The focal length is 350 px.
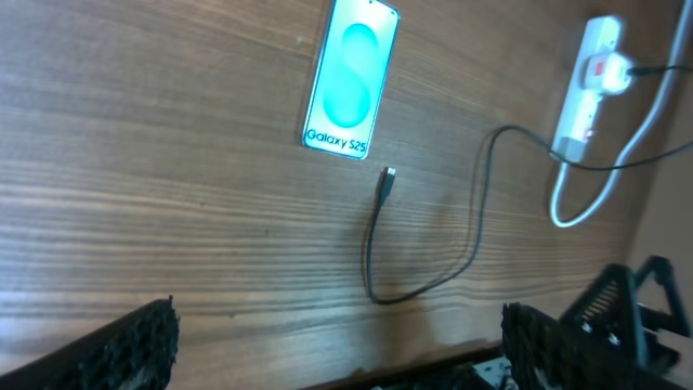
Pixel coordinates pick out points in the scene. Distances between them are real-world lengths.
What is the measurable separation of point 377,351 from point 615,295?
0.856 feet

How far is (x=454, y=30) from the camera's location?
0.38 meters

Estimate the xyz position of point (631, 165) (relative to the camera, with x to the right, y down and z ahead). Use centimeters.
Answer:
(56.2, -6.1, 68.6)

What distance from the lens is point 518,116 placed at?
18.65 inches

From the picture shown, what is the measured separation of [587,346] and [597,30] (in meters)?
0.59

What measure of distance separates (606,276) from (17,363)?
0.48 m

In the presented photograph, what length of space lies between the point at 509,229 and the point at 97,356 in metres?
0.54

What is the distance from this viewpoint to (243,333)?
336mm

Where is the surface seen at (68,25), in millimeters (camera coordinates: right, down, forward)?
(-179, -109, 223)

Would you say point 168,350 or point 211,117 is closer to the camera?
point 168,350

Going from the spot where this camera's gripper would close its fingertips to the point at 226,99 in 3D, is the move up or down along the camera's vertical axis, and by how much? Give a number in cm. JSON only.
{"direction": "up", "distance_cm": 11.1}

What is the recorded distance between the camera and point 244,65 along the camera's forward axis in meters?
0.28

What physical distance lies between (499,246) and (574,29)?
328 millimetres

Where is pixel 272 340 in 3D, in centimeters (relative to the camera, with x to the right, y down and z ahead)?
(-7.6, 14.6, 35.4)

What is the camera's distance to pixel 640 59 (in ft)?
2.01

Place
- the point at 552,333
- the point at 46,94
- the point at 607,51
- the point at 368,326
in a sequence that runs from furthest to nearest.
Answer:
the point at 607,51, the point at 368,326, the point at 46,94, the point at 552,333

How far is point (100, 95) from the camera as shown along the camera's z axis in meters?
0.24

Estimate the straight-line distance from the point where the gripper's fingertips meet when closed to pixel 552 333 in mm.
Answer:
50

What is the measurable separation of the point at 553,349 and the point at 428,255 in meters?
0.37

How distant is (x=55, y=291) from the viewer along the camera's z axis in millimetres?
251

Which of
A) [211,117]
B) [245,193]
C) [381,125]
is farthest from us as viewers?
[381,125]

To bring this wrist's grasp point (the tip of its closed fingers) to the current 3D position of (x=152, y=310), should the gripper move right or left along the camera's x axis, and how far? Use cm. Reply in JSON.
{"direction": "left", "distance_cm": 4.7}

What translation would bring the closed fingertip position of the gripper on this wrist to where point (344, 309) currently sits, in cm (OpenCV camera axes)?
(-0.2, 9.3, 29.9)

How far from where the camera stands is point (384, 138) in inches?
14.49

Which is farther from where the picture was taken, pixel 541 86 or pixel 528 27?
pixel 541 86

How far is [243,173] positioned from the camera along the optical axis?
30.1cm

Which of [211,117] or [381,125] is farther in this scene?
[381,125]
